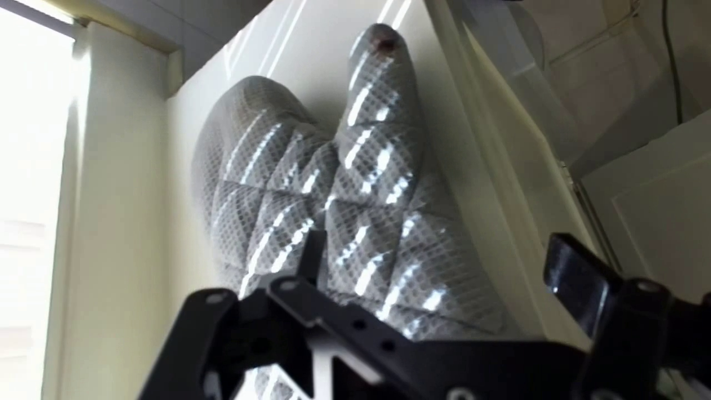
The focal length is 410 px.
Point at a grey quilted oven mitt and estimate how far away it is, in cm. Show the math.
Location: (290, 179)
Edge pixels: (219, 268), (443, 180)
Size in pixels = sqrt((443 - 219)^2 + (268 - 180)^2) = 241 px
True size: about 14.2 cm
Depth = focal length * true size / size in pixels = 410 * 14.2 / 241 = 24.2 cm
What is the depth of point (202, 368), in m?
0.083
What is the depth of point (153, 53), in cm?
49.5
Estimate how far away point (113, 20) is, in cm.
46.0
